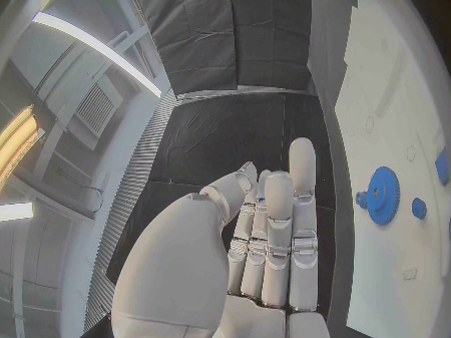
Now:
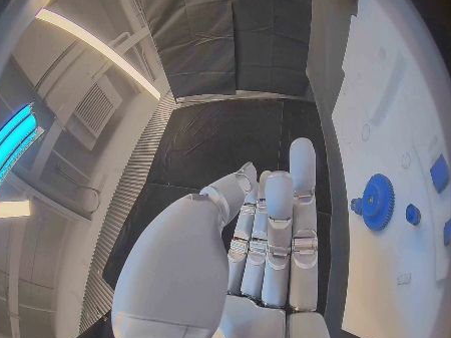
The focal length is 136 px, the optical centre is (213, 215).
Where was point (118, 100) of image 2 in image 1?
[119, 99]
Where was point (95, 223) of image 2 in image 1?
[98, 222]
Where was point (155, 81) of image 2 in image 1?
[156, 79]
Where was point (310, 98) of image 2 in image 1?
[312, 92]
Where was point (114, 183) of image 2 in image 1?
[117, 182]
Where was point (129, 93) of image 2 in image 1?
[130, 92]
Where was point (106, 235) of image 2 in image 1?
[110, 234]
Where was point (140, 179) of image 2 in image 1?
[142, 177]
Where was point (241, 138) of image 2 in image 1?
[242, 134]
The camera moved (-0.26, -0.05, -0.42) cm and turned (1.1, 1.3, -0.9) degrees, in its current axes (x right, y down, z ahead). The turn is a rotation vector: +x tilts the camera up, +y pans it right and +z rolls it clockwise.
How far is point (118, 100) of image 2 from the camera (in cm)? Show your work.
Match in image 1: (119, 99)
Lens distortion: too large to triangulate
Estimated depth ≈ 144.8 cm
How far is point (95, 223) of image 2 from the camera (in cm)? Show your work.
Match in image 1: (98, 222)
Lens distortion: too large to triangulate
Estimated depth ≈ 113.5 cm
